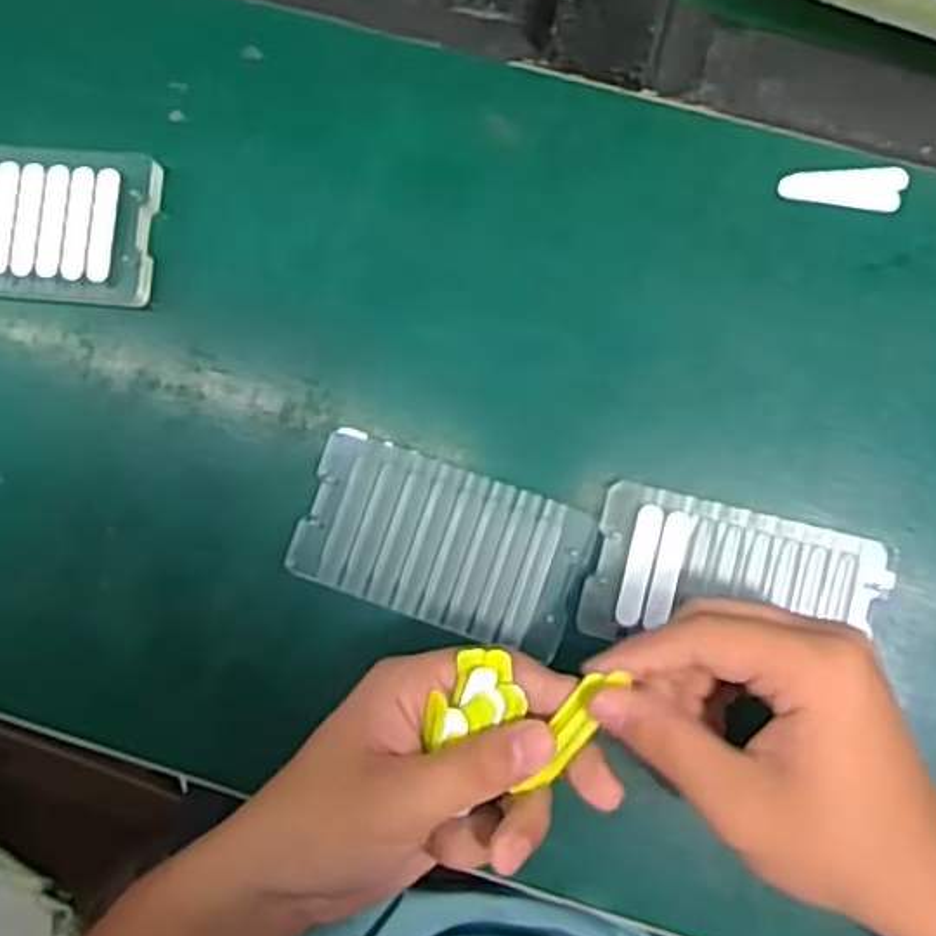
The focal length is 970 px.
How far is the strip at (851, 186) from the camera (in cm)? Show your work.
Endpoints: (775, 189), (907, 189)
Real span ≈ 5.7 cm
Span in the image = 907 − 775 = 132 px
Depth = focal length × real span ÷ span in the image = 970 × 5.7 ÷ 132 = 41.9 cm
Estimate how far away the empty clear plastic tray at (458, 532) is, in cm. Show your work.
Endpoints: (313, 499), (575, 593)
Real span ≈ 12.1 cm
Span in the image = √((575 − 313)² + (593 − 499)²) = 278 px
Depth = focal length × real span ÷ span in the image = 970 × 12.1 ÷ 278 = 42.2 cm
